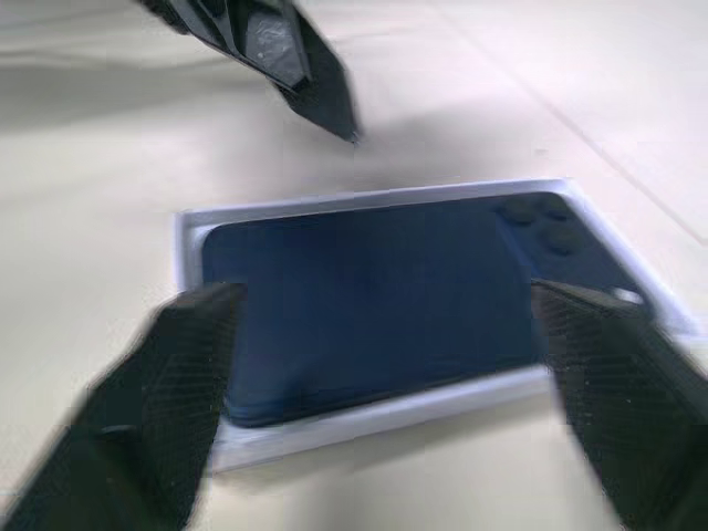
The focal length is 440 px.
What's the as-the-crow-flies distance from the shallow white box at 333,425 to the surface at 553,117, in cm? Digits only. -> 24.5
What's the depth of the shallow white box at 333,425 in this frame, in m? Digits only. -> 0.130
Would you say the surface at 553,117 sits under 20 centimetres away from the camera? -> Nope
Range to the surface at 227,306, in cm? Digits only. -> 8.9
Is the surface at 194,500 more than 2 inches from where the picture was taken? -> Yep
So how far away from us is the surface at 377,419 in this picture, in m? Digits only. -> 0.132
